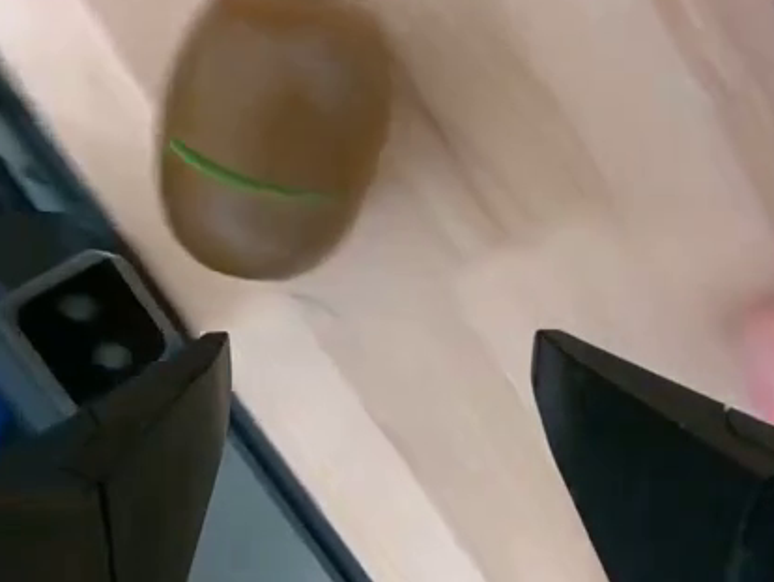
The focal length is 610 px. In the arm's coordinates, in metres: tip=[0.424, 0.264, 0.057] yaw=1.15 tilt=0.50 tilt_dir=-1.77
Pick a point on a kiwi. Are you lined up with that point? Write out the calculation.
Kiwi: at (275, 120)
Going straight down, the gripper lands at: (465, 240)
Offset right in the picture ~ -0.030 m
Offset up in the picture ~ 0.036 m
Picture right, in the arm's axes = (cos(yaw), sin(yaw)) = (cos(1.15), sin(1.15)) = (0.408, 0.913)
Picture up, in the arm's axes = (-sin(yaw), cos(yaw)) = (-0.913, 0.408)
Move = offset right * picture right + offset up * picture up = -0.030 * (0.408, 0.913) + 0.036 * (-0.913, 0.408) = (-0.045, -0.013) m
New position = tip + move = (0.424, 0.264) + (-0.045, -0.013) = (0.379, 0.251) m
Length of the move = sqrt((-0.045)**2 + (-0.013)**2) = 0.047 m
Lined up (within 0.02 m)? 0.047 >= 0.02, so no
